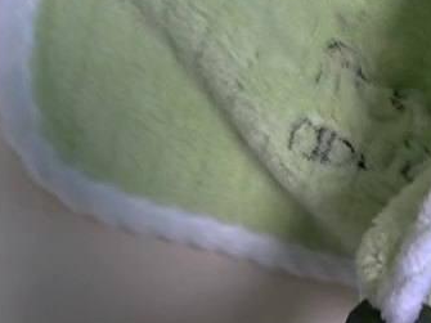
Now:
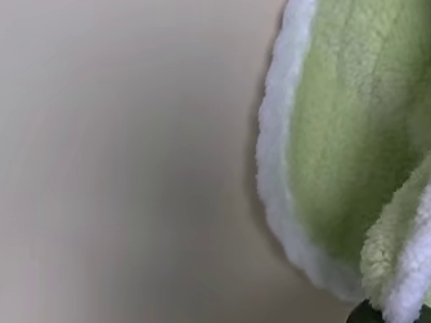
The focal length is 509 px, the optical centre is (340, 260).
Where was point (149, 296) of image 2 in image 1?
out of view
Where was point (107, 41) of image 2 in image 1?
out of view
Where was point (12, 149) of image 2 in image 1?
out of view
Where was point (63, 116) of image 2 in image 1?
out of view
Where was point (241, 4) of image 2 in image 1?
out of view
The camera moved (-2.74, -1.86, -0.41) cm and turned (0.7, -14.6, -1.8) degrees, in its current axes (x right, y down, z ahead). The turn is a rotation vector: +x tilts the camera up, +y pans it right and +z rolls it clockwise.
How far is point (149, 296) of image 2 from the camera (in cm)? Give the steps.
Match in image 1: out of view, so can't triangulate
Estimated depth ~ 16.8 cm
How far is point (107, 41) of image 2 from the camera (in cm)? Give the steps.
Match in image 1: out of view, so can't triangulate
Estimated depth ~ 16.1 cm
